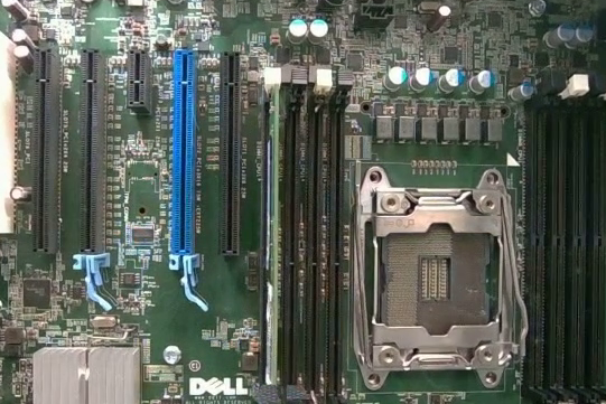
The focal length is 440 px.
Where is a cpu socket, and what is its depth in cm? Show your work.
Pixel: (435, 273)
Edge pixels: (440, 189), (440, 369)
Apparent size = 369 − 189 = 180 px
Actual size ≈ 8.4 cm
Distance = focal length × actual size / apparent size = 440 × 8.4 / 180 = 20.5 cm
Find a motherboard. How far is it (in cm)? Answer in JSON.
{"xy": [226, 195], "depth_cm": 19.9}
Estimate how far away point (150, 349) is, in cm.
20.3
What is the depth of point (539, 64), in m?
0.211
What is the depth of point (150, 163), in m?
0.203
